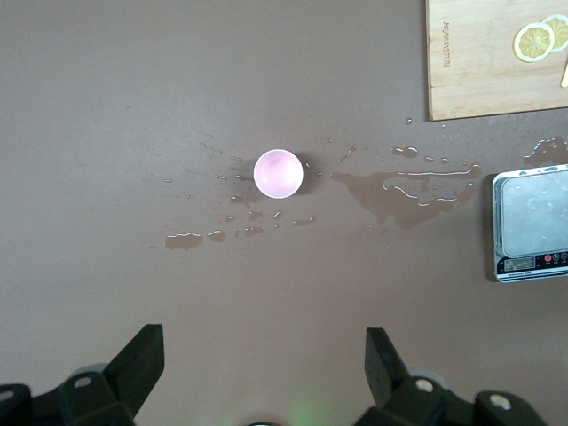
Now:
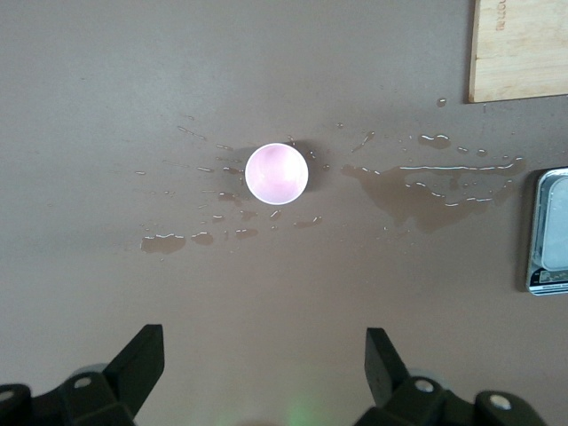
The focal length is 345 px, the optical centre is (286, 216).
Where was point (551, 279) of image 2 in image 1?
[514, 267]
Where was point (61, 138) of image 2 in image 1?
[106, 153]
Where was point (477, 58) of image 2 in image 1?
[432, 86]
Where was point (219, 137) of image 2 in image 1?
[232, 151]
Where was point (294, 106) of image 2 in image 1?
[292, 125]
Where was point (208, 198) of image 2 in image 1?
[222, 201]
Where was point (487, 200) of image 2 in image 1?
[453, 200]
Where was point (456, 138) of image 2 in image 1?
[423, 149]
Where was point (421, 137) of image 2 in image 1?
[394, 148]
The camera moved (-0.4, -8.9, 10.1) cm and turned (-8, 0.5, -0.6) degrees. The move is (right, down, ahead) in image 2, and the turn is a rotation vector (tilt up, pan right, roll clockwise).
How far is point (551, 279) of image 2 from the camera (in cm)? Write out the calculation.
In image 1: (514, 267)
Lens distortion: small
Without the rotation = (514, 267) rotated by (8, -0.5, 0.6) degrees = (507, 221)
Parallax in y = 221 - 279 = -58 px
Pixels from centre = 221 - 216 = 5 px
Depth = (focal length · move down - pixels from centre · move ahead) / parallax = (345 · (-8.9) - 5 · 10.1) / (-58) = (-3070.5 - 50.5) / (-58) = -3121 / (-58) = 53.8 cm
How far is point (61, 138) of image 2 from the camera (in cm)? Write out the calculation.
In image 1: (106, 153)
Lens distortion: small
Without the rotation = (106, 153) rotated by (8, -0.5, 0.6) degrees = (96, 99)
Parallax in y = 99 - 138 = -39 px
Pixels from centre = 99 - 216 = -117 px
Depth = (focal length · move down - pixels from centre · move ahead) / parallax = (345 · (-8.9) - (-117) · 10.1) / (-39) = (-3070.5 - (-1181.7)) / (-39) = -1888.8 / (-39) = 48.4 cm
